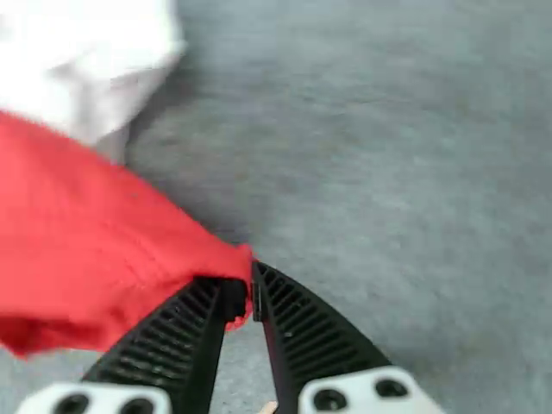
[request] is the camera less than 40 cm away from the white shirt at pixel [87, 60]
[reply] Yes.
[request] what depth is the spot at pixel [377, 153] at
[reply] 24.3 cm.
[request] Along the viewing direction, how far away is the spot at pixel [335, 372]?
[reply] 8.3 cm.
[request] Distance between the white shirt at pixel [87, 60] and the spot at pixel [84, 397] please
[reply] 19.0 cm.
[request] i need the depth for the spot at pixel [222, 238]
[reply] 26.0 cm.
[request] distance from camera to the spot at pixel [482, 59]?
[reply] 22.9 cm.
